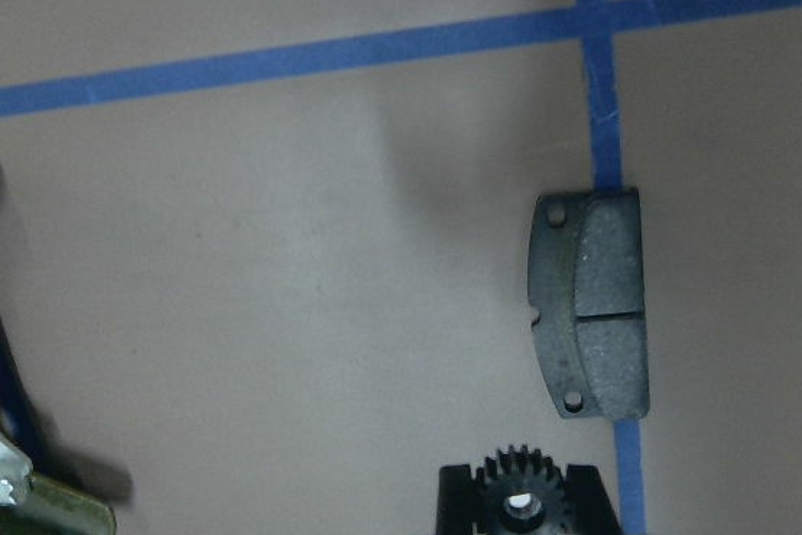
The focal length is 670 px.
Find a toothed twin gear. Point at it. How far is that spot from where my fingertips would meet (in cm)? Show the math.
Where the fingertips would meet: at (518, 507), depth ≈ 16.0 cm
Toothed twin gear: at (522, 488), depth ≈ 15.1 cm
Forward = object depth − fingertip depth = 15.1 − 16.0 = -0.9 cm
Right of the fingertips ≈ 0.0 cm
Down from the fingertips ≈ -0.8 cm
Straight-line distance = √(forward² + right² + down²) = √((-0.9)² + 0.0² + (-0.8)²) = 1.2 cm
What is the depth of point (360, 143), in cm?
21.1
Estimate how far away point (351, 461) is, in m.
0.250
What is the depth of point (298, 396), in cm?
24.2
